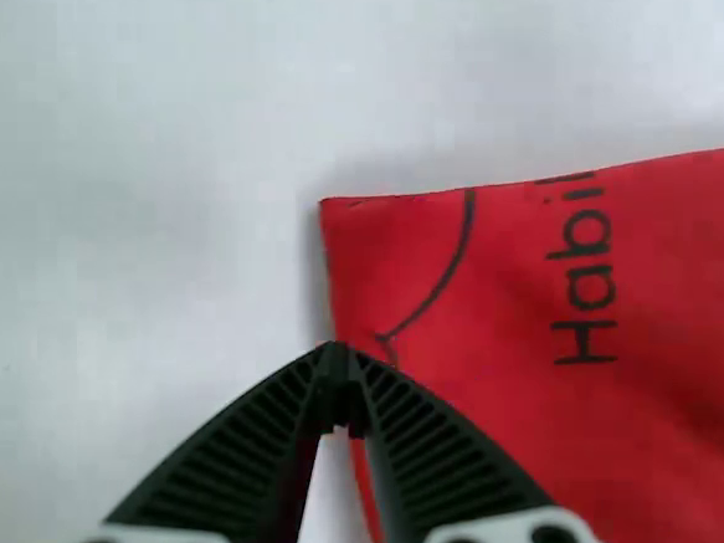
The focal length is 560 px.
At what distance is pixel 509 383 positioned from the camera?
0.615 ft

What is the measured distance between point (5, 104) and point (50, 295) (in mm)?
66

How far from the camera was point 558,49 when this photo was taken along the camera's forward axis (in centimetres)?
19.3

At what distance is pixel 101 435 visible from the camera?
20.0 centimetres

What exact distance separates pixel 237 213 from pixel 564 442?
13.6 cm

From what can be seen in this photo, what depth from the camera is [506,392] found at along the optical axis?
188 millimetres

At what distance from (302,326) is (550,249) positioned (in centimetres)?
8.8

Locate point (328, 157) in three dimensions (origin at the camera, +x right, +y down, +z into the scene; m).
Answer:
(-0.012, -0.039, 0.194)

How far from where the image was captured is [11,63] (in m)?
0.195

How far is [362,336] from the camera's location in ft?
0.617

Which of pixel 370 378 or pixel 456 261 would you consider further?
pixel 456 261

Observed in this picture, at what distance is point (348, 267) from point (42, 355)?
0.365 feet

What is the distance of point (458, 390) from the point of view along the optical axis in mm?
188

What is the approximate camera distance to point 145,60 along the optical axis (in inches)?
7.66

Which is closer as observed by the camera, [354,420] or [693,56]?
[354,420]

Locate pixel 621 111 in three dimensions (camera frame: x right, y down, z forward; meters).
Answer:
(0.090, -0.055, 0.194)

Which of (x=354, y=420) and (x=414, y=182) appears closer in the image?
(x=354, y=420)

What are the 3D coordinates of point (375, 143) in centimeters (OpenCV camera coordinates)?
(0.5, -4.4, 19.4)

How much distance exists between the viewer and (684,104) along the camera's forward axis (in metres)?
0.193

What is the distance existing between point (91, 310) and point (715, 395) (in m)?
0.212

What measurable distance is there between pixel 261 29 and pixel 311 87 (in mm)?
26

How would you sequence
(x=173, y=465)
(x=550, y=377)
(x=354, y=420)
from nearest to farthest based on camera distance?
(x=173, y=465) → (x=354, y=420) → (x=550, y=377)

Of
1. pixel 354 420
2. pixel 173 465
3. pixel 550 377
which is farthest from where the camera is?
pixel 550 377
